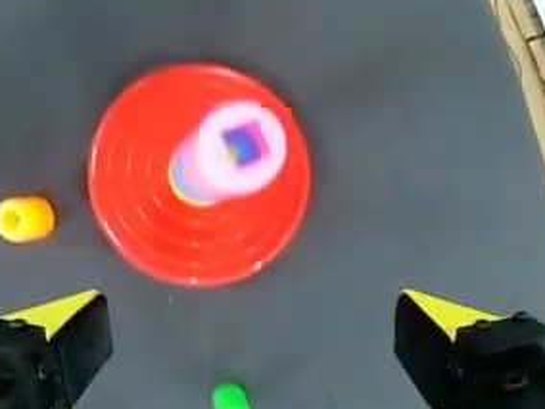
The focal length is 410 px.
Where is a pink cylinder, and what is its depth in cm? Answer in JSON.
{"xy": [235, 154], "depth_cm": 15.9}
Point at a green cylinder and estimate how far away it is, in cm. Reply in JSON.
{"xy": [229, 400], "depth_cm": 27.9}
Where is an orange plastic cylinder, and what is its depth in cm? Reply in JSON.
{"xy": [25, 217], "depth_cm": 23.6}
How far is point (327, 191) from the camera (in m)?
0.34
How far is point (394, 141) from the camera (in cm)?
36.2
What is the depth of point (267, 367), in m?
0.31
